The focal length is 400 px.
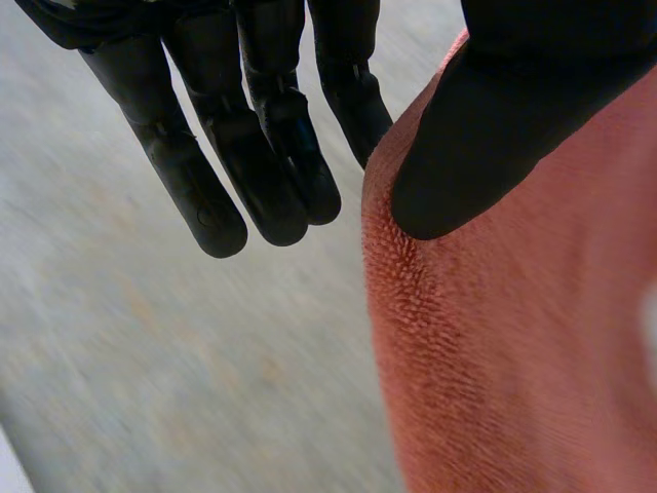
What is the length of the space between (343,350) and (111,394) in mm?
322

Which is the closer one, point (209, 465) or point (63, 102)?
point (209, 465)

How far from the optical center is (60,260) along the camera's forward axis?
0.60 m

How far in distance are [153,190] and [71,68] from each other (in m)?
0.29

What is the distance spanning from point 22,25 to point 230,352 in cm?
70.8

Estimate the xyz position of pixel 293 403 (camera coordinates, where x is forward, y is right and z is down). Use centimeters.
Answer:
(54.3, -4.9, 20.7)

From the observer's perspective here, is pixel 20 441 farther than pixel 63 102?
No

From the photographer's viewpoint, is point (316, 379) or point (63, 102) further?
point (63, 102)

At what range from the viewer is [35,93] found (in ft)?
2.23

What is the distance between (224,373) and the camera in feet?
1.82

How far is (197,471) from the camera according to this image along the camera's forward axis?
0.52m

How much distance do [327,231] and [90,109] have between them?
1.495 feet

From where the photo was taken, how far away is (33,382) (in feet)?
1.79

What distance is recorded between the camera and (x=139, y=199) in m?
0.63

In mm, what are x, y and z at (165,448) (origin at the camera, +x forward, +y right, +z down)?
(526, -215, 261)

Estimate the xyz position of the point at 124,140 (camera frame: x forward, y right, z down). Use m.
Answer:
(0.659, -0.337, -0.181)

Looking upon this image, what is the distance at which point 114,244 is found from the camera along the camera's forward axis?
1.985 feet

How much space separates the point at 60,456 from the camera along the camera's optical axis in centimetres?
52.2

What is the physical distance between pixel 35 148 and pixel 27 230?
0.470 feet

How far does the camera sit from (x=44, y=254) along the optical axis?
0.60 m

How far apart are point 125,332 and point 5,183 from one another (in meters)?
0.32
